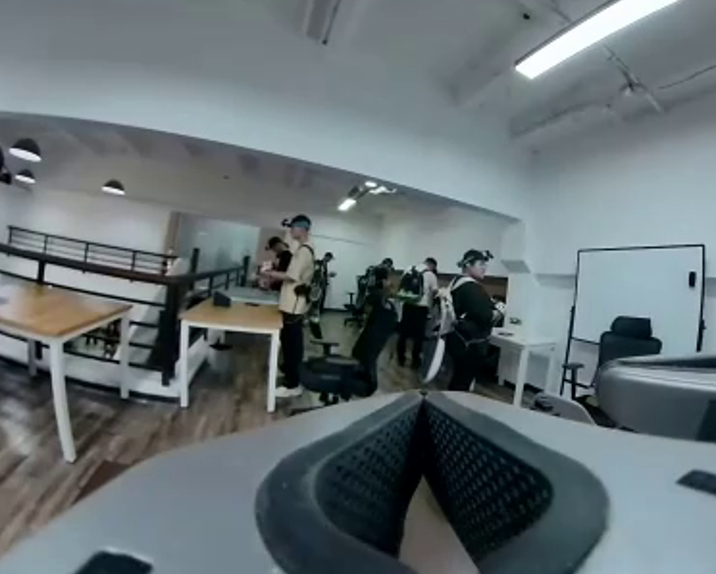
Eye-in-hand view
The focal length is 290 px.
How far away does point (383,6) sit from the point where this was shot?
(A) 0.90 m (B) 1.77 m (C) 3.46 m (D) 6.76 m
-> (B) 1.77 m
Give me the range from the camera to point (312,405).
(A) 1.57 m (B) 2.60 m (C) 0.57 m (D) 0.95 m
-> (B) 2.60 m
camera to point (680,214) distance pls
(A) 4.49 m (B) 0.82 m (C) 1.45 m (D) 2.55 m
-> (C) 1.45 m
